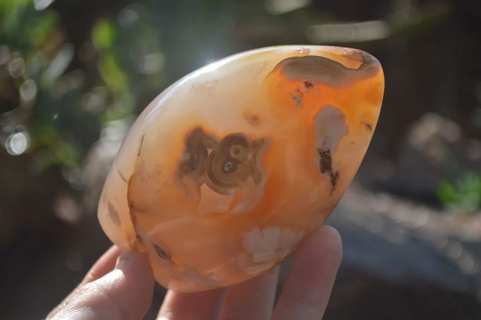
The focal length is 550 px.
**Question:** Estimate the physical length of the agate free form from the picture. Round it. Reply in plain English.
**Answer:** Physically, the agate free form is about 14cm in length.

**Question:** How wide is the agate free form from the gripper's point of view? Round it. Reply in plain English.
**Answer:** The agate free form measures 9cm across.

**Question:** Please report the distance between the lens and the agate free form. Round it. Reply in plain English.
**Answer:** The camera sees the agate free form at a depth of 23cm.

